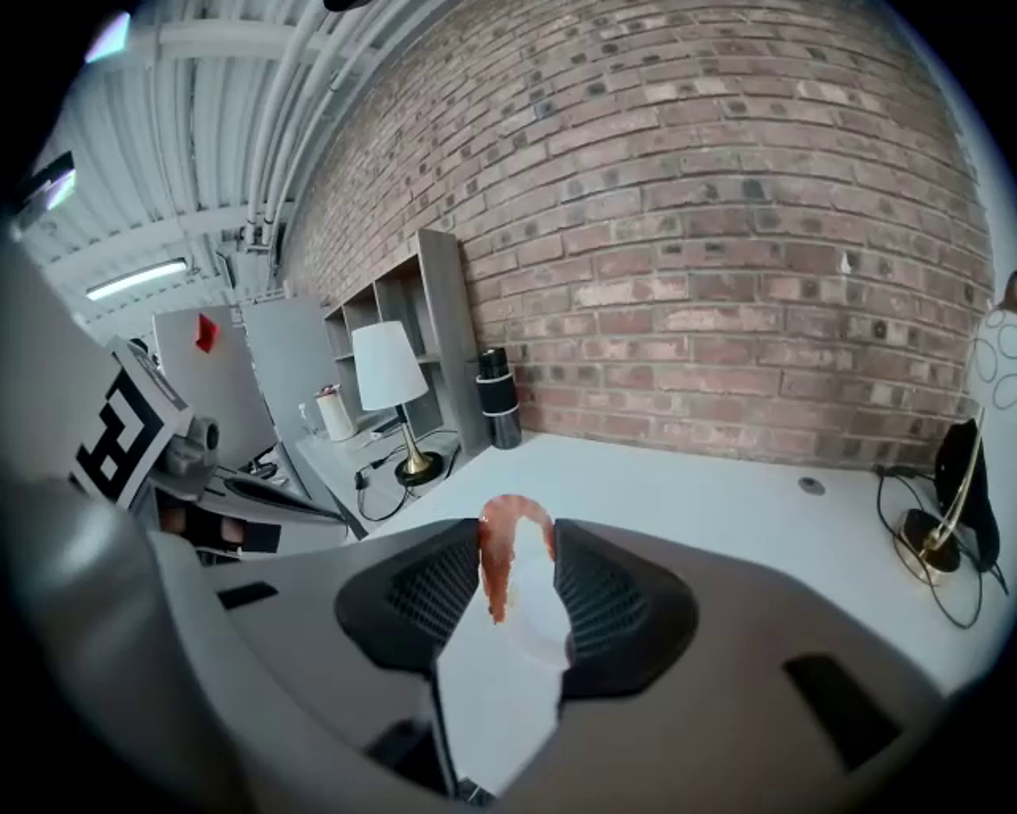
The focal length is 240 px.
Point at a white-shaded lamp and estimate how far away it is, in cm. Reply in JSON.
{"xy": [390, 380], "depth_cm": 46.1}
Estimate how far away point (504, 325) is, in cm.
60.7
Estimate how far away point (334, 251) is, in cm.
103.5
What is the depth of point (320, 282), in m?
1.293
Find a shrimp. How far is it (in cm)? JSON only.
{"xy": [499, 515], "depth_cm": 11.2}
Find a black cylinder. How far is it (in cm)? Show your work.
Position in the image: (499, 399)
Endpoints: (489, 349), (508, 447)
Size in the image = √((508 - 489)² + (447 - 349)²) = 100 px
Real size ≈ 24.6 cm
Distance from the camera = focal length · real size / size in the image = 240 · 24.6 / 100 = 59.0 cm
